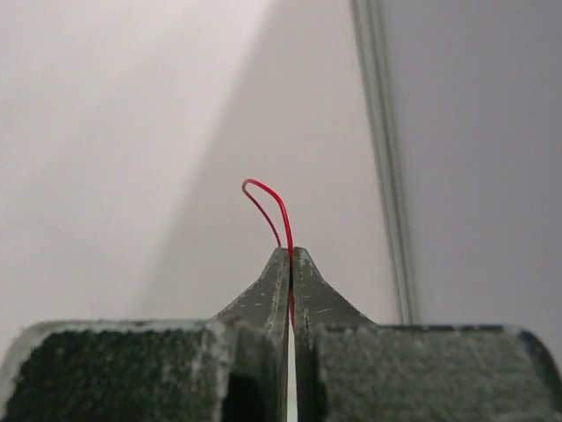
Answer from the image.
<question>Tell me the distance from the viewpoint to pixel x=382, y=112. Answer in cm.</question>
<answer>66.5 cm</answer>
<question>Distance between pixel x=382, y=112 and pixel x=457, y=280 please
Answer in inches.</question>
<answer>12.3 in</answer>
